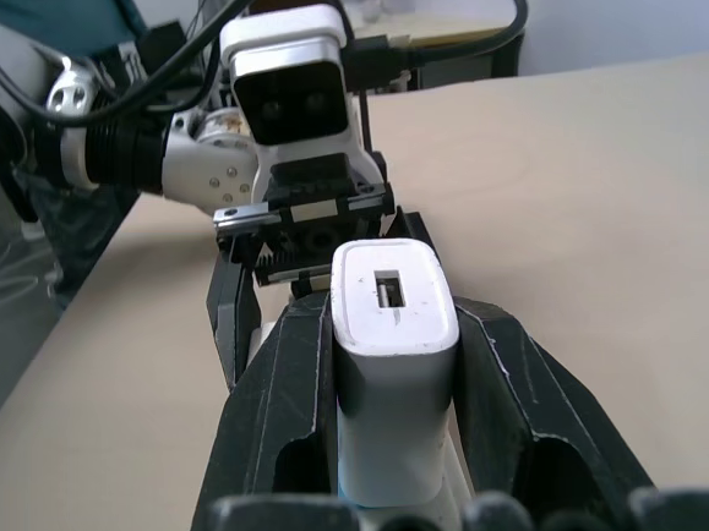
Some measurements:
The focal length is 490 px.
camera distance point x=20, y=120 minus point x=251, y=97: 83 mm
point x=232, y=198-point x=109, y=247 closer to camera: Point x=232, y=198
point x=333, y=110 camera depth: 182 mm
straight-line distance point x=20, y=120 to point x=251, y=97: 166 mm
